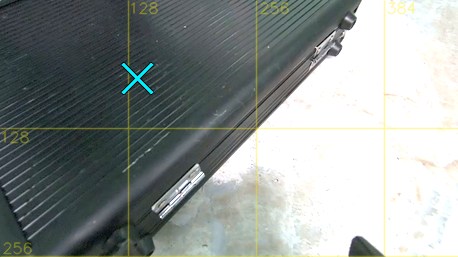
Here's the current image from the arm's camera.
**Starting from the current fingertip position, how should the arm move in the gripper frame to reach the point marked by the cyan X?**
6.7cm to the left, 5.0cm up, 7.5cm forward

